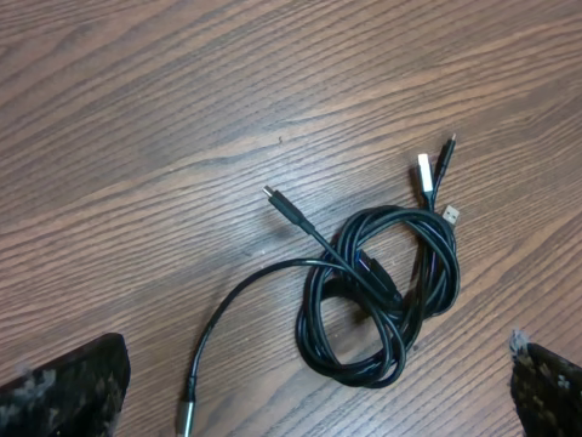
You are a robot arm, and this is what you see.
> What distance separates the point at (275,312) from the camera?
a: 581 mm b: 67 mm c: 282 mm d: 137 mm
c
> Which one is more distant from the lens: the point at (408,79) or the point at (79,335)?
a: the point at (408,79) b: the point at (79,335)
a
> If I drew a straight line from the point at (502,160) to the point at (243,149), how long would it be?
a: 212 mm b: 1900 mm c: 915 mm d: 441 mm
a
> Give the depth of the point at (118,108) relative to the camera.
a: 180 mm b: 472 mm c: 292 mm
c
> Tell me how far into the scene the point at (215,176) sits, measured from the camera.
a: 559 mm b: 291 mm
b
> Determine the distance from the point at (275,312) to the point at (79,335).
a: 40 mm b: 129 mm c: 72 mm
b
